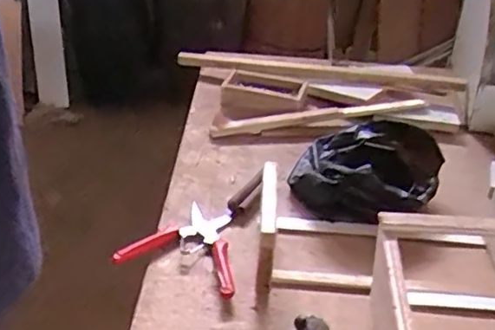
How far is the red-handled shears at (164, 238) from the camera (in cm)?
74.6
